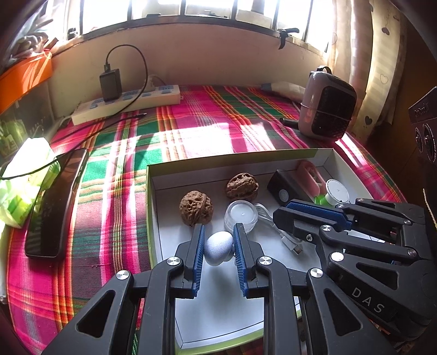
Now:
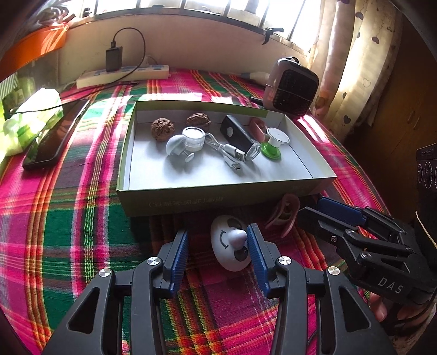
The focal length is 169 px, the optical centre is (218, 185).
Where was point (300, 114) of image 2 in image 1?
[339, 136]
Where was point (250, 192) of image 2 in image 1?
hidden
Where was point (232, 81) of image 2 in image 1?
[254, 96]
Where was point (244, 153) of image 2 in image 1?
hidden
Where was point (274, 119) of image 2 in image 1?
[322, 157]
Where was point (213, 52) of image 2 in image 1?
[227, 62]
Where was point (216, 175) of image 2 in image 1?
hidden
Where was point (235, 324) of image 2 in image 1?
out of view
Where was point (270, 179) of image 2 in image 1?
hidden
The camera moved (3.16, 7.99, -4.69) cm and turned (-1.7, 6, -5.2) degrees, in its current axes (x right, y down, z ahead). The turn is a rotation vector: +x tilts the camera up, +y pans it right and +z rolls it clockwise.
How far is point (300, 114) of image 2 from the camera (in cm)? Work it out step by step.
Same point in image 1: (339, 136)
Lens distortion: too large to triangulate
Depth ≈ 33.6 cm
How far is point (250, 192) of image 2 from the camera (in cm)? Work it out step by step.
Same point in image 1: hidden, so can't triangulate
Depth ≈ 14.1 cm
